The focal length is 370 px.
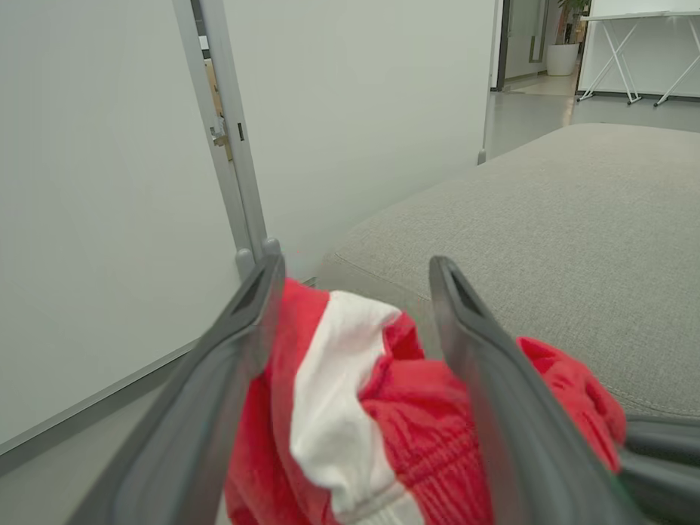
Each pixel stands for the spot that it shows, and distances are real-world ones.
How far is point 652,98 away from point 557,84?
1198 mm

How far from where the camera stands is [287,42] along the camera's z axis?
71.8 cm

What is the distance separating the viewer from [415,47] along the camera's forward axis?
3.147 ft

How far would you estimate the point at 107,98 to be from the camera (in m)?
0.553

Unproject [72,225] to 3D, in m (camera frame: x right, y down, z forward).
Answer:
(-0.445, -0.058, 0.577)

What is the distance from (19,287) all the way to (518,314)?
0.714m

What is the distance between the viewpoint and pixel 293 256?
906 mm

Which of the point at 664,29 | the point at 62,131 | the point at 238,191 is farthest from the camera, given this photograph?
the point at 664,29

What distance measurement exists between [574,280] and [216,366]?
1.502 feet

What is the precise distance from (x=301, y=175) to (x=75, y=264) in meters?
0.472

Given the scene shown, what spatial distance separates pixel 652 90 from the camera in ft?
9.722

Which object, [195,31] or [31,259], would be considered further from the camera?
[195,31]

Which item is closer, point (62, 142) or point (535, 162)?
point (62, 142)

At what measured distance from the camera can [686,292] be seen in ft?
1.312

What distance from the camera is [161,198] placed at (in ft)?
2.169

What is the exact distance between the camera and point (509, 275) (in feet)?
1.488

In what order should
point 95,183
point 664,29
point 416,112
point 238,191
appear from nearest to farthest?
point 95,183 < point 238,191 < point 416,112 < point 664,29

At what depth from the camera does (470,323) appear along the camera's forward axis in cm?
8.2

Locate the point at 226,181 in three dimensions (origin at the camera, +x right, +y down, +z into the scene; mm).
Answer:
(-247, -164, 737)

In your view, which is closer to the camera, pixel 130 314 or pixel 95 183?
pixel 95 183

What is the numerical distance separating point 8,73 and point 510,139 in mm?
2522

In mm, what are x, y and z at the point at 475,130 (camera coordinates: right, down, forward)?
(444, -467, 1289)

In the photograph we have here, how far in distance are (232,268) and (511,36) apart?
14.576 feet
